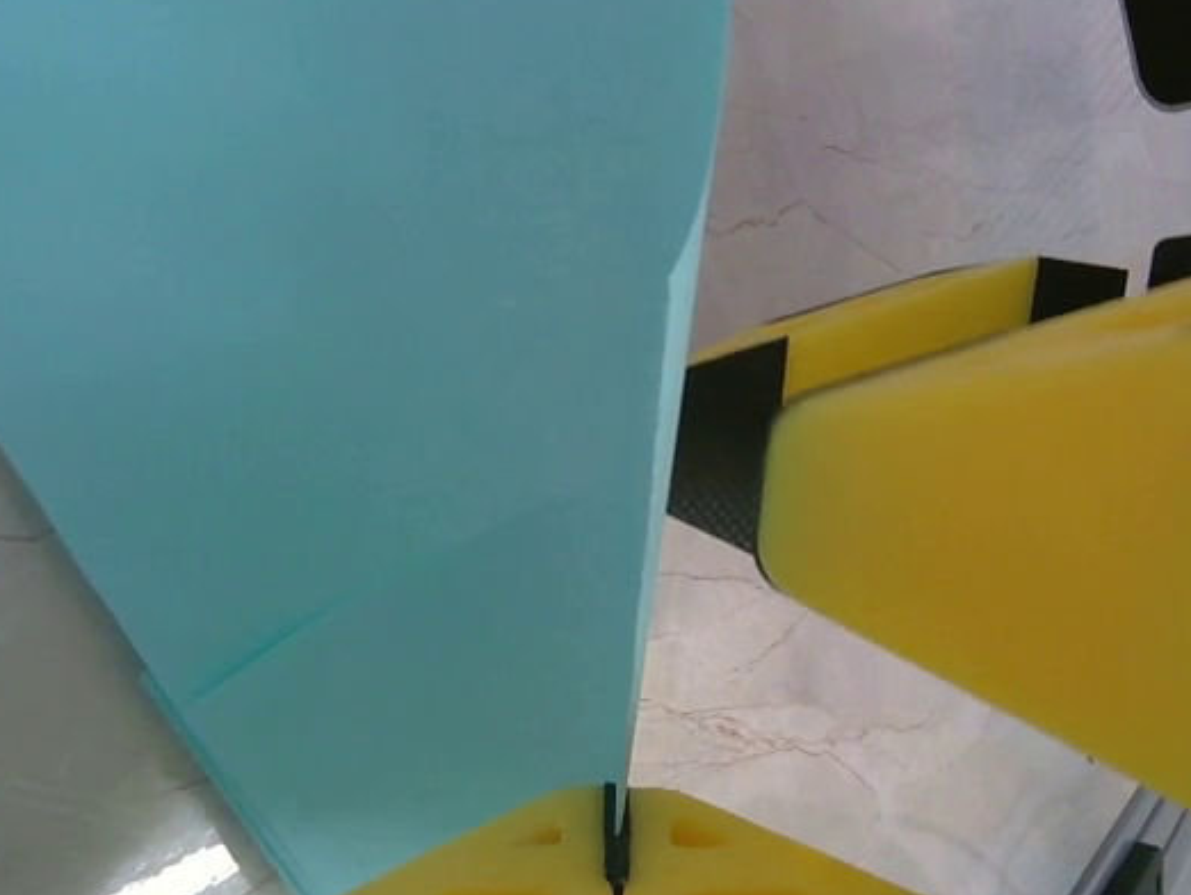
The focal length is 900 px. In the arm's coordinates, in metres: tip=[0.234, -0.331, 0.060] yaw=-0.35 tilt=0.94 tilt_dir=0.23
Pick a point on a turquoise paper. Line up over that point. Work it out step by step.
Turquoise paper: pixel (297, 252)
Going straight down, the gripper lands at: (439, 783)
Gap right in the picture: about -0.018 m
Gap up in the picture: about 0.064 m
Picture right, in the arm's axes = (cos(yaw), sin(yaw)) = (cos(-0.35), sin(-0.35)) = (0.939, -0.343)
Picture up, in the arm's axes = (-sin(yaw), cos(yaw)) = (0.343, 0.939)
Move = gap right * picture right + gap up * picture up = -0.018 * (0.939, -0.343) + 0.064 * (0.343, 0.939) = (0.005, 0.066) m
Goal = tip + move = (0.234, -0.331) + (0.005, 0.066) = (0.239, -0.265) m
Length of the move = sqrt(0.005^2 + 0.066^2) = 0.066 m
Already lined up (within 0.02 m)? 0.066 >= 0.02, so no
